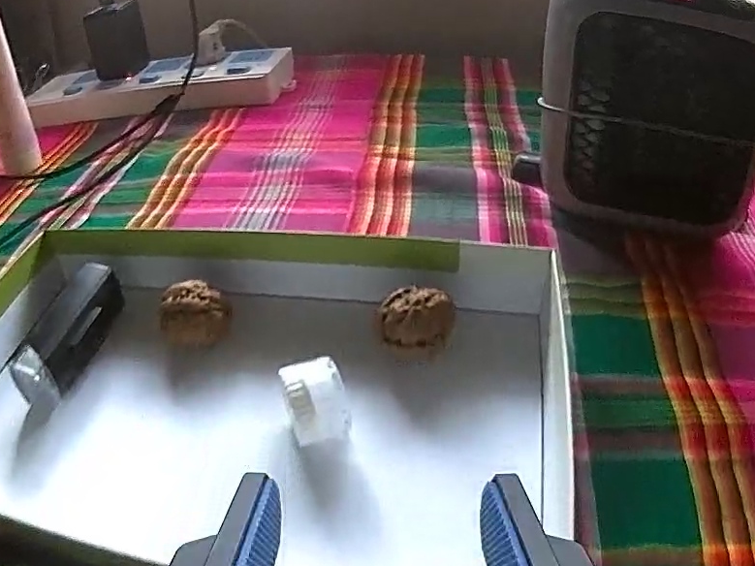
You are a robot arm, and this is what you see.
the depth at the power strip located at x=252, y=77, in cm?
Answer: 42.3 centimeters.
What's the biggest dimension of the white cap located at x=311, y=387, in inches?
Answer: 1.1 inches.
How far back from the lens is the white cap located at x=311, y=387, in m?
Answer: 0.192 meters.
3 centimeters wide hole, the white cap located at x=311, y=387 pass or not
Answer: Yes.
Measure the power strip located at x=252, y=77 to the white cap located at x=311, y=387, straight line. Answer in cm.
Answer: 32.6 centimeters.
